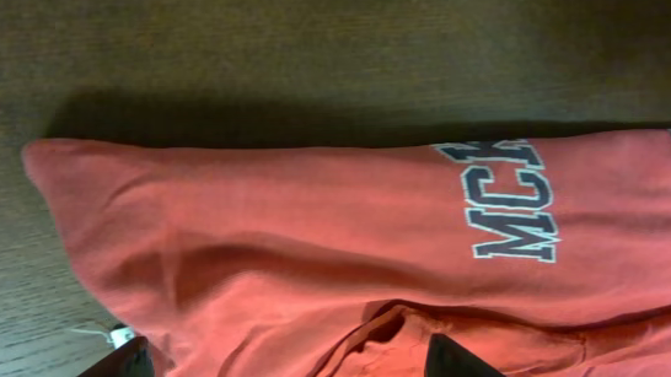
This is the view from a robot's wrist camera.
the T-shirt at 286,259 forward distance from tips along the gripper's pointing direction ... 6.4 cm.
